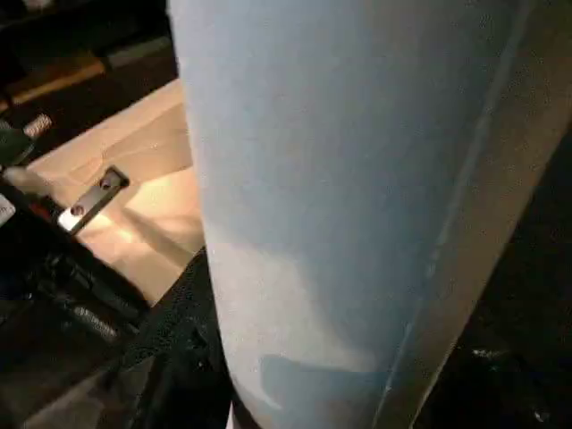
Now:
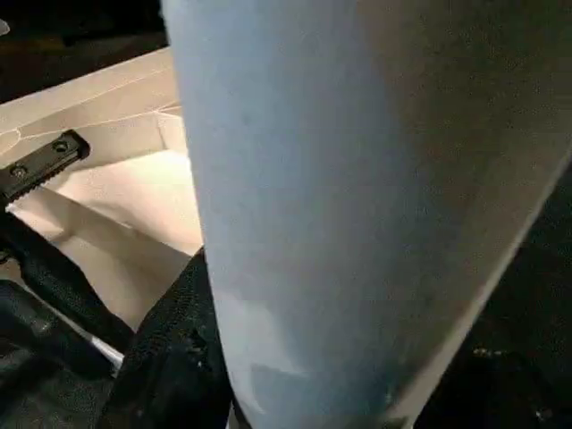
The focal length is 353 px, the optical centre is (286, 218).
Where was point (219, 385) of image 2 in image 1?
on the gripper
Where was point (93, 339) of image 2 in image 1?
hidden
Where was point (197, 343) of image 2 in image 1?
on the gripper
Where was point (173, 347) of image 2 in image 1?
on the gripper
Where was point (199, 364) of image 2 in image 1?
on the gripper
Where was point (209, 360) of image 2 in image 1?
on the gripper
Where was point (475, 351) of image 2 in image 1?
on the gripper
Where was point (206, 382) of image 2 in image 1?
on the gripper
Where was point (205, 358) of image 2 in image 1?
on the gripper
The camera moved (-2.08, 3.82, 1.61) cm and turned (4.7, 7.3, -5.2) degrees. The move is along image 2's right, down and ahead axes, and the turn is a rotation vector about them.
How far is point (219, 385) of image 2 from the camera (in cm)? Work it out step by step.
Same point in image 1: it moves with the camera, so can't triangulate
Depth ≈ 7.3 cm
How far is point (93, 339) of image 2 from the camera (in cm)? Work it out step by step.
Same point in image 1: hidden, so can't triangulate
Depth ≈ 15.3 cm
